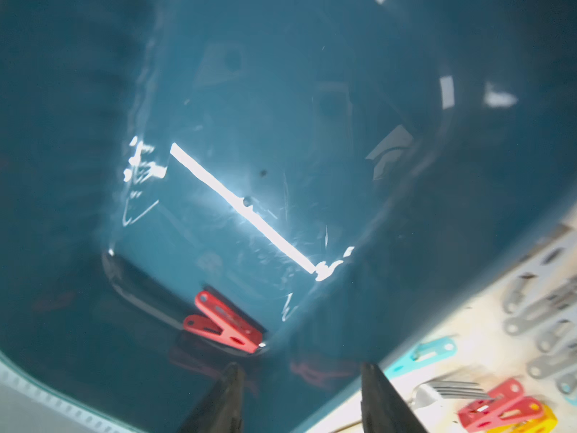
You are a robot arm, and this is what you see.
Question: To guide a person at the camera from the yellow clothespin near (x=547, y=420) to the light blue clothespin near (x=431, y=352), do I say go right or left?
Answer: left

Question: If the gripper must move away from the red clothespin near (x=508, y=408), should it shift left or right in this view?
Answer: left

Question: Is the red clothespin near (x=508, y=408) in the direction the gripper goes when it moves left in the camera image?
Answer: no

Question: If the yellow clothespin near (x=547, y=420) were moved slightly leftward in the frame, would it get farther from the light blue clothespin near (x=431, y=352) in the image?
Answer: no

